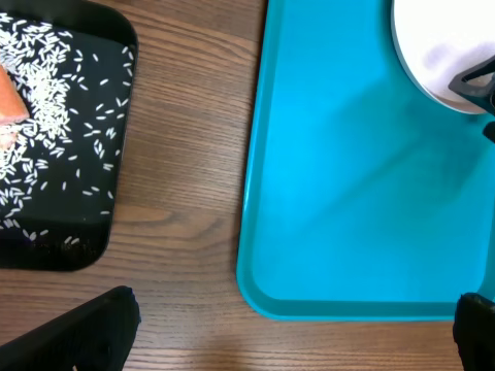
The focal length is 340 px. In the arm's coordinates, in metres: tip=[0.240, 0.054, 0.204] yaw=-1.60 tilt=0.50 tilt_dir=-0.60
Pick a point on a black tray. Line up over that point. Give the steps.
Black tray: at (63, 211)
Going straight down, the gripper lands at: (228, 214)
Gap right in the image ≈ -0.127 m
Gap up in the image ≈ 0.006 m
Image right, in the arm's axes = (cos(yaw), sin(yaw)) = (cos(-1.60), sin(-1.60)) = (-0.029, -1.000)
Image up, in the arm's axes = (-sin(yaw), cos(yaw)) = (1.000, -0.029)
Move = gap right × image right + gap up × image up = -0.127 × (-0.029, -1.000) + 0.006 × (1.000, -0.029) = (0.010, 0.127) m
Goal = tip + move = (0.240, 0.054) + (0.010, 0.127) = (0.250, 0.181) m
Length of the move = √(0.010² + 0.127²) = 0.127 m
Lined up before the move (within 0.02 m)? 0.127 ≥ 0.02, so no
